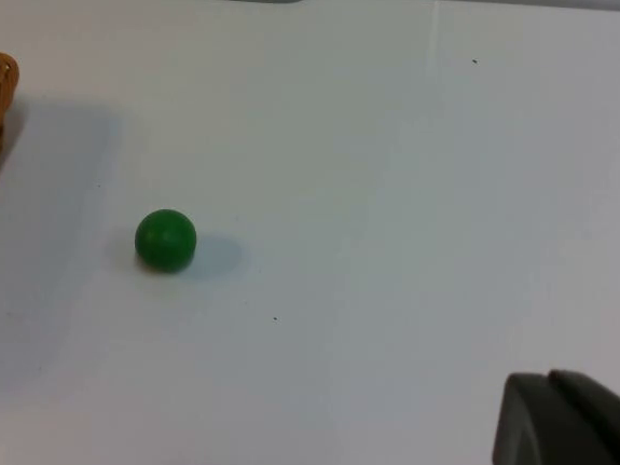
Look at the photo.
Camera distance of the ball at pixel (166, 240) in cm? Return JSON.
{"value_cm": 45.1}

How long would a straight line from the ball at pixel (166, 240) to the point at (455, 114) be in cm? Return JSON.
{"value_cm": 30.4}

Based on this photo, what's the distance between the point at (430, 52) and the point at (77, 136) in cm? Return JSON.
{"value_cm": 35.5}

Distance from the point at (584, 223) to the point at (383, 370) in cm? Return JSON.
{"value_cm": 21.6}

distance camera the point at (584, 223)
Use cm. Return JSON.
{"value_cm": 52.5}

